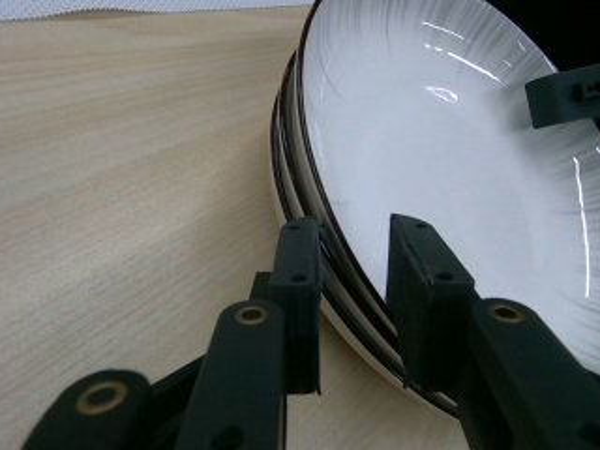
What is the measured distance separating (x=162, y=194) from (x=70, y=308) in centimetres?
4.6

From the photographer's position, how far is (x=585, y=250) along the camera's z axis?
20.1 centimetres

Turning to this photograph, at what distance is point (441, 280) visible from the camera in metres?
0.073

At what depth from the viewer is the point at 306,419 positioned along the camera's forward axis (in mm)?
126

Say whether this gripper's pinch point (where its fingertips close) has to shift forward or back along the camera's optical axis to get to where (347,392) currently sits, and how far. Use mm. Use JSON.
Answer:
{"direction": "forward", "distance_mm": 24}

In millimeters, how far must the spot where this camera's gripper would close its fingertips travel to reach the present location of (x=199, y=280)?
53

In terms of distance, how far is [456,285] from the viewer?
0.070 metres

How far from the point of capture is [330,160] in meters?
0.172

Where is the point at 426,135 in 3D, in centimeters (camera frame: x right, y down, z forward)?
(6.6, -4.6, 20.8)

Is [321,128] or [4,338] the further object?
[321,128]

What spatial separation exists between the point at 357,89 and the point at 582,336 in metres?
0.153

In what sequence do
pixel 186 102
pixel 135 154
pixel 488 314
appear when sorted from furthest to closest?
pixel 186 102
pixel 135 154
pixel 488 314

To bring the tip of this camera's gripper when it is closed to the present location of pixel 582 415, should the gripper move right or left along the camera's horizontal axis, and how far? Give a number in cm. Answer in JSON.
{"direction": "right", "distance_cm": 1.8}

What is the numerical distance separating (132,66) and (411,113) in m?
0.131

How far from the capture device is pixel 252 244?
0.485 ft

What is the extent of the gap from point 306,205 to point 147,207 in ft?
0.186

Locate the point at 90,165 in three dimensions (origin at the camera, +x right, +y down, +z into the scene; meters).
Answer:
(-0.067, -0.019, 0.133)

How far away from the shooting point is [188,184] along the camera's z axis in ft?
0.483

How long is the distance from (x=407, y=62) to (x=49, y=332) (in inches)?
7.61

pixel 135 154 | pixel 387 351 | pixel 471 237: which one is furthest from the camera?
pixel 471 237

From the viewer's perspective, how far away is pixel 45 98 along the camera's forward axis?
13.7 cm

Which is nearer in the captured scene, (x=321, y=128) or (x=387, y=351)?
(x=387, y=351)

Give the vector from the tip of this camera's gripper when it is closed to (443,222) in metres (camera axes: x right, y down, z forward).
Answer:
(0.054, -0.009, 0.082)

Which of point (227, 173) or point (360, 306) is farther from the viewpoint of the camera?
point (227, 173)

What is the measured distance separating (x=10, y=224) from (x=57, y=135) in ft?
0.110

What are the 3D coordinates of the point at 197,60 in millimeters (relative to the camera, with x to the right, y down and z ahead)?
(-44, -71, 179)

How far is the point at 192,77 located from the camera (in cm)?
17.3
